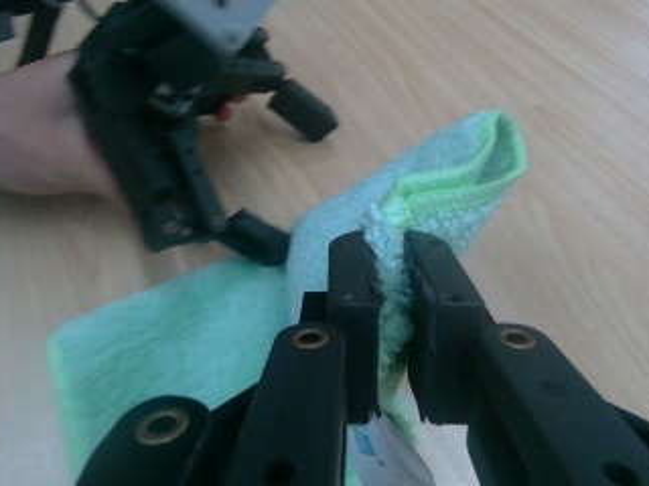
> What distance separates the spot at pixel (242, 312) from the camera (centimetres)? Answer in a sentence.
Seen from the camera, the spot at pixel (242, 312) lies at a depth of 22.1 centimetres.
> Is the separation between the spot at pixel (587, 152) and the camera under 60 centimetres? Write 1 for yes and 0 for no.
1
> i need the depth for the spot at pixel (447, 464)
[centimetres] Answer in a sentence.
The spot at pixel (447, 464) appears at a camera distance of 17.9 centimetres.
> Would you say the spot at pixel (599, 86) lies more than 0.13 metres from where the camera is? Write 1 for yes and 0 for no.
1
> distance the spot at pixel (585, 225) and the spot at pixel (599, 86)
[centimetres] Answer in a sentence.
The estimated distance from the spot at pixel (599, 86) to the spot at pixel (585, 225) is 12.4 centimetres.
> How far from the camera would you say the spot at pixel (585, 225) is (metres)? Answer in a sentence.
Along the camera's viewing axis, the spot at pixel (585, 225) is 0.234 metres out.
